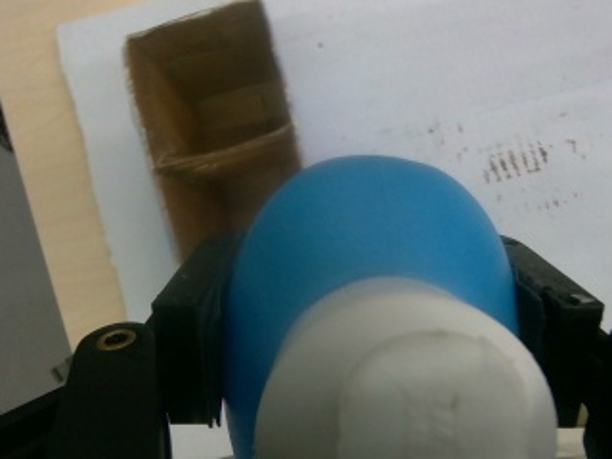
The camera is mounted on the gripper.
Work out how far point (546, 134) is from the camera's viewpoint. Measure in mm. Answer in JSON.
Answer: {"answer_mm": 441}
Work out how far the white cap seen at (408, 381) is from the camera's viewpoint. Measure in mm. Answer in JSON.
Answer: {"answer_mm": 51}
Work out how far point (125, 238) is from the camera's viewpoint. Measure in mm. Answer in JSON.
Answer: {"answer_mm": 467}
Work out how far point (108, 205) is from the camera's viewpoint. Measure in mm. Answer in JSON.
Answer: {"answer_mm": 467}
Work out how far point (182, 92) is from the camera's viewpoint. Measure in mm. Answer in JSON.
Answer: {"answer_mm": 393}
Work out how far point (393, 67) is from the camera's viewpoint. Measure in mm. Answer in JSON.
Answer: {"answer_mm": 443}
